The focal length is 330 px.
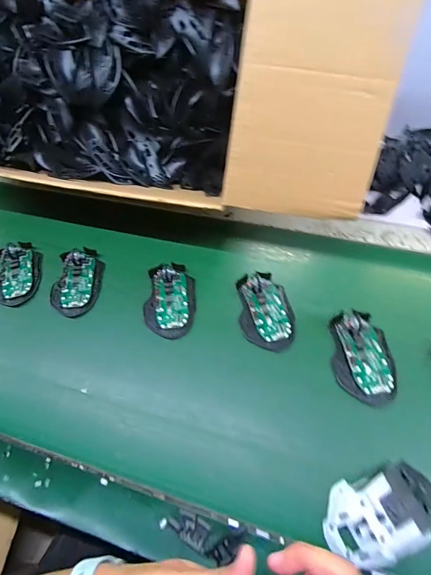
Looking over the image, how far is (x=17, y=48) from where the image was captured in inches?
19.39

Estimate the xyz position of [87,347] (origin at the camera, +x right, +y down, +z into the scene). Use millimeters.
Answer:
(-177, 81, 460)

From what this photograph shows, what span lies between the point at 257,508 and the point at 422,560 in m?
0.16

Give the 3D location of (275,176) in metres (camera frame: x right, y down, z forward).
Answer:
(0.077, -0.145, 0.430)

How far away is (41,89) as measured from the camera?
44.4 centimetres

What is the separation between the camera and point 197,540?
34.5cm

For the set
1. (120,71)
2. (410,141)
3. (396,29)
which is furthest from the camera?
(410,141)

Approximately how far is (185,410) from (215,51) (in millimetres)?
486

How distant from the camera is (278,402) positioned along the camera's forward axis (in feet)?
1.38

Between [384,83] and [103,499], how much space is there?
0.55 metres

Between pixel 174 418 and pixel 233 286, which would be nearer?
pixel 174 418

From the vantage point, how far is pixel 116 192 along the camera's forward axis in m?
0.48

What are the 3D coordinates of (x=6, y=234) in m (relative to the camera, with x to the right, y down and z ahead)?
(-0.380, -0.098, 0.587)

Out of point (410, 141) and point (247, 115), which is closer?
point (247, 115)

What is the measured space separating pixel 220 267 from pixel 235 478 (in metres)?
0.28

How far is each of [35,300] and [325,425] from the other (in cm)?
43.9

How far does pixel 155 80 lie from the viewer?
49.5 cm

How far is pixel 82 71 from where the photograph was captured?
1.469ft

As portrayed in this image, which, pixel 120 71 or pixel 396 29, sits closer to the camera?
pixel 396 29

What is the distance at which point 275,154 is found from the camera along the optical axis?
0.42 meters

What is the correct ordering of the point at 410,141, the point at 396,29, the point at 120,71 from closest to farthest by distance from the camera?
1. the point at 396,29
2. the point at 120,71
3. the point at 410,141

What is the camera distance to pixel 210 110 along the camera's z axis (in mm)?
491

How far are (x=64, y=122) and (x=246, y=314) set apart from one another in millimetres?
390
